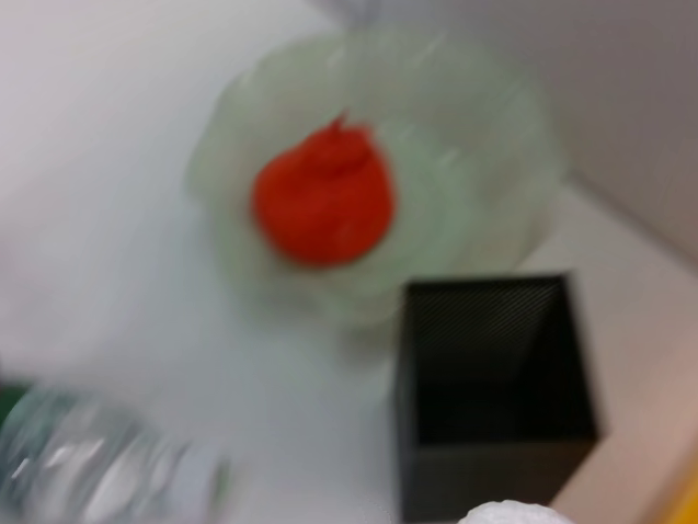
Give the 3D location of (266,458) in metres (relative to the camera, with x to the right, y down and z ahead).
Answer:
(-0.043, 0.103, 0.349)

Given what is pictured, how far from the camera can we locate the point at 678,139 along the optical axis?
1.199ft

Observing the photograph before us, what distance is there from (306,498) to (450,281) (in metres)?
0.143

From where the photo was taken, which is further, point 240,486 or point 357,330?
point 357,330

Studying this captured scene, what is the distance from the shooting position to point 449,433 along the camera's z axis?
0.350m

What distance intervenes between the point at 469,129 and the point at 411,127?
0.043m

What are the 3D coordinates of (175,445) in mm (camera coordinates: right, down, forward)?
(-83, 88, 320)

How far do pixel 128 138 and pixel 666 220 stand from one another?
0.361 metres

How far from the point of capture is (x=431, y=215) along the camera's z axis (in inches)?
16.83

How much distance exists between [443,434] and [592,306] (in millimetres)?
123

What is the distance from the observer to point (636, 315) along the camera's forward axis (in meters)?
0.390

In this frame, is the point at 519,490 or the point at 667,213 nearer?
the point at 519,490

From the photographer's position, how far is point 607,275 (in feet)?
1.328

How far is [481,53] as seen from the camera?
16.93 inches

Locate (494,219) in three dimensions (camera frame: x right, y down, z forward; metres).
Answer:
(0.088, -0.025, 0.399)

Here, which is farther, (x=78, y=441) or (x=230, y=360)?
(x=230, y=360)

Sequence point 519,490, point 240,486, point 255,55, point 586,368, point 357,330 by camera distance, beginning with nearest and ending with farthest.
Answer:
point 586,368
point 519,490
point 240,486
point 357,330
point 255,55

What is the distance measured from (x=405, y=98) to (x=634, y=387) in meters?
0.233

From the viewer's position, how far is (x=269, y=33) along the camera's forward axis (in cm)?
53.4

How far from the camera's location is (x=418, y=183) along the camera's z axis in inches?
17.37

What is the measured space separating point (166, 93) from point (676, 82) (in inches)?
13.54

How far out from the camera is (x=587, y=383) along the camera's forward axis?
255 millimetres

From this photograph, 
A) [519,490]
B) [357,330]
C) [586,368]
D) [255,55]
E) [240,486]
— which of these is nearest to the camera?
[586,368]
